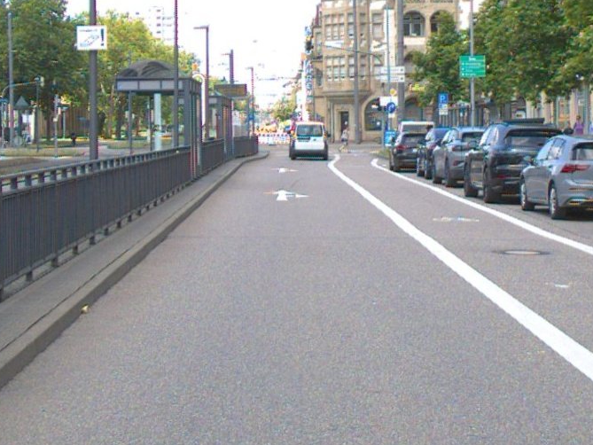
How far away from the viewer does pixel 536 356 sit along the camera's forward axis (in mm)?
9949

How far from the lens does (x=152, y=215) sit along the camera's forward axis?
23.4 meters

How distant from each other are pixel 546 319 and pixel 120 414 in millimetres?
4973

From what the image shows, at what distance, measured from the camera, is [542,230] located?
22628 mm

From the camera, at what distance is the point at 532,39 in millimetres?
49803

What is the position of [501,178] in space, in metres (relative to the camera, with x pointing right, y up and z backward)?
(4.28, 0.87, -29.75)

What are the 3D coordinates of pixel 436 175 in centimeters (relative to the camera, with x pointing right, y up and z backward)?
(406, 128, -4138)

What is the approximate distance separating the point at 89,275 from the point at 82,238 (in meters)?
2.24

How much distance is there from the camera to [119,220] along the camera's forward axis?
1979cm

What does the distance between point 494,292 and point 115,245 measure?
18.8 ft

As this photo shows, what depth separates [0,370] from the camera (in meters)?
8.62

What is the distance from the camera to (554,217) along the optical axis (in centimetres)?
2565

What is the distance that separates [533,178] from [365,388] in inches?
758

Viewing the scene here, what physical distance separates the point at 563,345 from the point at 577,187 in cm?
1479

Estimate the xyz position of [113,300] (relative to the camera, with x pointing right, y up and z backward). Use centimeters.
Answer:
(-164, -66, -1293)

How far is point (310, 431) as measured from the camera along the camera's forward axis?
742 centimetres

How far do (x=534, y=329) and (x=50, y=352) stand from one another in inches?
148

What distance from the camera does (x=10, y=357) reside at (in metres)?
8.97
